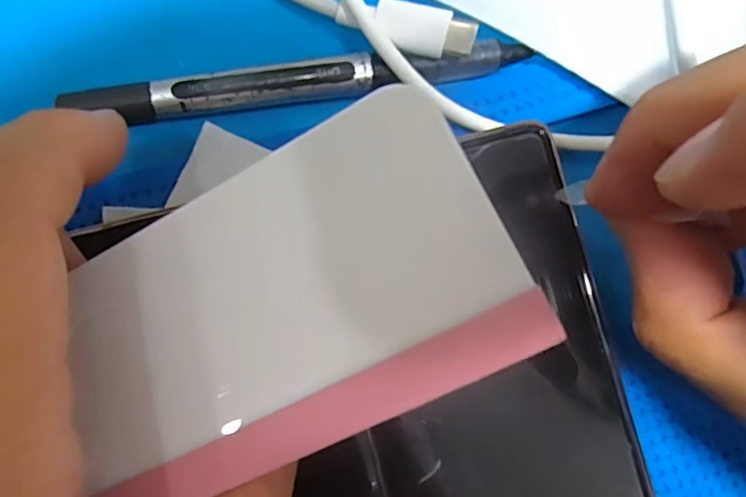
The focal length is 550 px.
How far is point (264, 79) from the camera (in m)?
0.14
